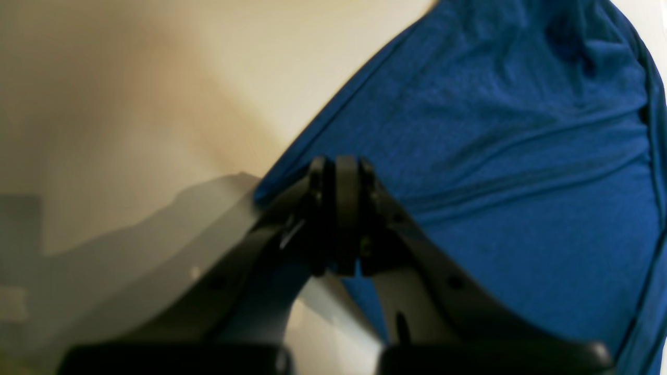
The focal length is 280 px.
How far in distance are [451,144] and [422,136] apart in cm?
2.8

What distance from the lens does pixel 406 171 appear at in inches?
8.23

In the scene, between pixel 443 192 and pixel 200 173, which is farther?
pixel 443 192

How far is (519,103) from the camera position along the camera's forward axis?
0.830 ft

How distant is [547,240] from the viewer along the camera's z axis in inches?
10.50

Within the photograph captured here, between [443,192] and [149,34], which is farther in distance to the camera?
[443,192]

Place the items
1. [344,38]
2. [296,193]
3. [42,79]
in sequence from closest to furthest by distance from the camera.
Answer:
1. [296,193]
2. [42,79]
3. [344,38]

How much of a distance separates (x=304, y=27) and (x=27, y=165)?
16.0 centimetres

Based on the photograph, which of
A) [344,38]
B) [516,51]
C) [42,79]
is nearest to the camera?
[42,79]

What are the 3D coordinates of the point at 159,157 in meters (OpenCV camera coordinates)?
(-0.093, -0.017, 0.146)

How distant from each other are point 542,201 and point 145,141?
0.32 metres

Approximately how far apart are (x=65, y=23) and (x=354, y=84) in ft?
0.51

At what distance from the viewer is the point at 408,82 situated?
0.21 metres

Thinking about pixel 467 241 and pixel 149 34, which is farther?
pixel 467 241

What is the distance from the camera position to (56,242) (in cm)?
12.9

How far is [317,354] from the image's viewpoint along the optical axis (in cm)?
17.2

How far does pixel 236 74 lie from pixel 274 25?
40 mm

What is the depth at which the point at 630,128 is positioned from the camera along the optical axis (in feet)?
1.08

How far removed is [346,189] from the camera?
0.10m

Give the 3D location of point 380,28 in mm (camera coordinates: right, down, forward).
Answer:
(29, -115, 200)

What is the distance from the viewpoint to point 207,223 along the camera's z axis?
15.3 cm

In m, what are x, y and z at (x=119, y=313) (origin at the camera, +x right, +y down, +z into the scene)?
(-0.107, 0.060, 0.136)
